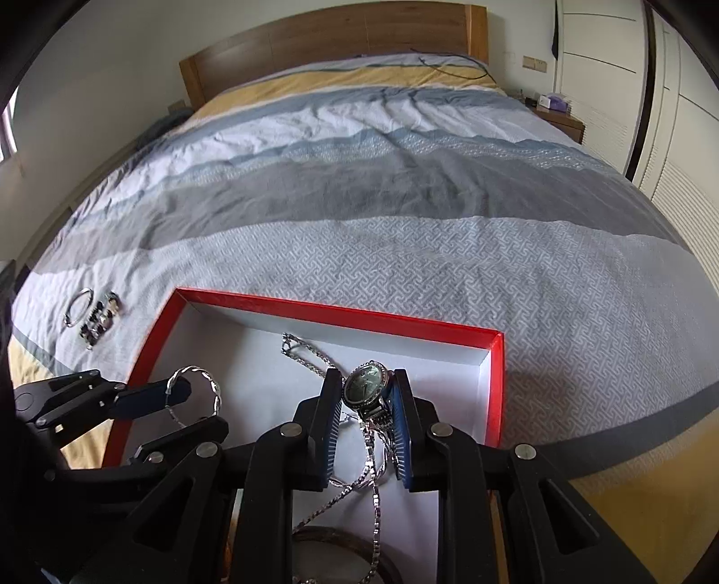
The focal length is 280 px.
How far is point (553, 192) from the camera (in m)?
0.237
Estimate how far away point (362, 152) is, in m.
0.327
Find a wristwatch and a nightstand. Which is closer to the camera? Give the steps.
Wristwatch: at (365, 390), depth ≈ 10.9 cm
Nightstand: at (560, 120), depth ≈ 91.4 cm
Comparison: 10.9 < 91.4
Closer: wristwatch
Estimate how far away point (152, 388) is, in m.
0.119
